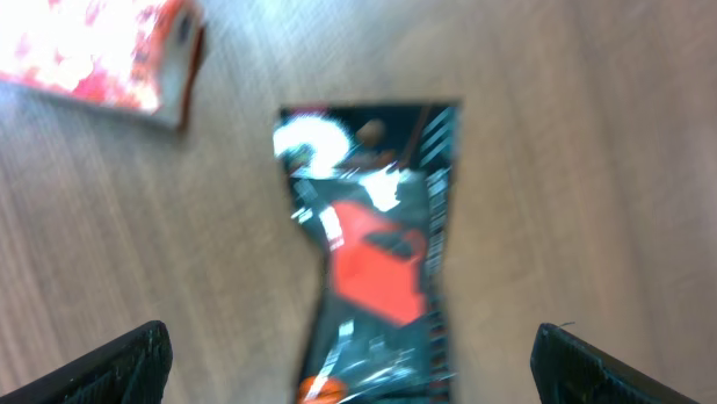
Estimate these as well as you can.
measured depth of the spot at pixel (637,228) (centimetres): 19.9
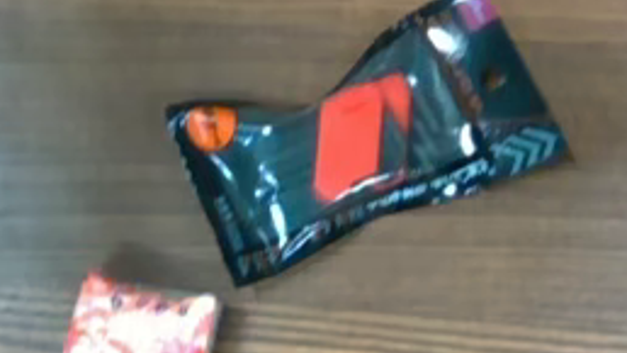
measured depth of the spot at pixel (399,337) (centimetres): 31.2
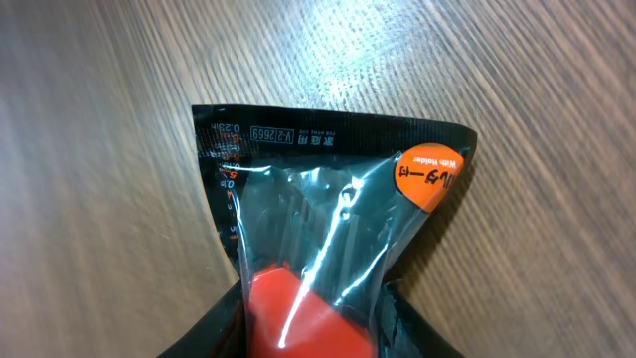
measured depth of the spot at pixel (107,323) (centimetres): 13.0
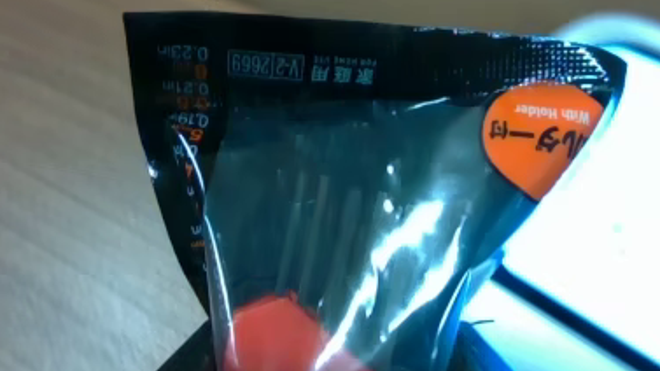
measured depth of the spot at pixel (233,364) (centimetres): 7.7
